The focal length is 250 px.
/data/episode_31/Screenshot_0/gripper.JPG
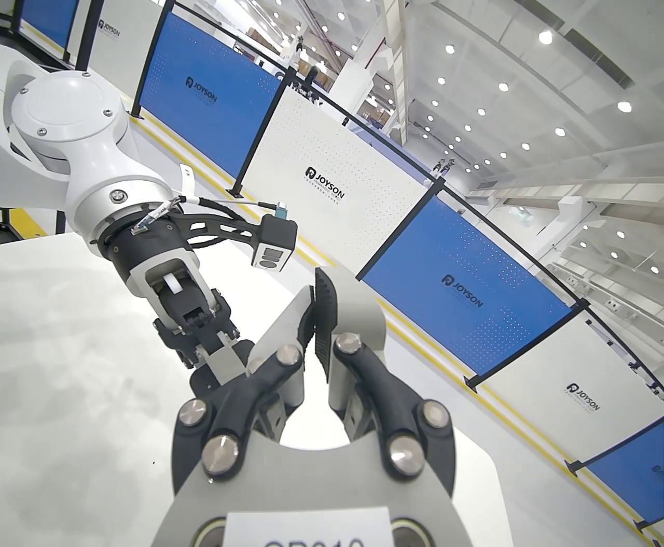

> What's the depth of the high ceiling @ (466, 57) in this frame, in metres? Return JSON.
{"value_m": 3.57}
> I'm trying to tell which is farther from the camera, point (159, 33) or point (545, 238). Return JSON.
{"value": "point (545, 238)"}
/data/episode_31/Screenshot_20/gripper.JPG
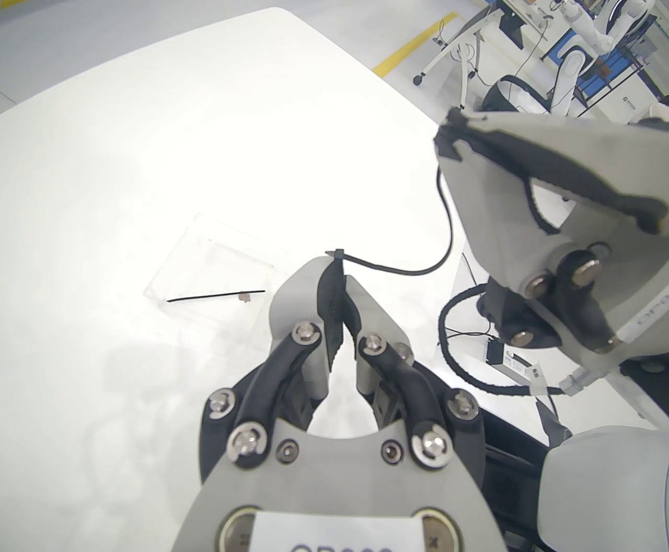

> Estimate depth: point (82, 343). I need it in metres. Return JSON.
{"value_m": 0.20}
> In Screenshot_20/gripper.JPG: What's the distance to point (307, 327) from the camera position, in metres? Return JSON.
{"value_m": 0.08}
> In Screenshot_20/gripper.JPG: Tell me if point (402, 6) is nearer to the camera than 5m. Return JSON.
{"value": true}
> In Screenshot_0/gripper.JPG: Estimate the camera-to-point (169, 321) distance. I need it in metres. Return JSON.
{"value_m": 0.19}
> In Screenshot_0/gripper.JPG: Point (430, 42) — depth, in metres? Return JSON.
{"value_m": 3.75}
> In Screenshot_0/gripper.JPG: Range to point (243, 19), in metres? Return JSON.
{"value_m": 4.06}
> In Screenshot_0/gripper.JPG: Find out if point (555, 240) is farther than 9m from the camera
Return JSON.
{"value": false}
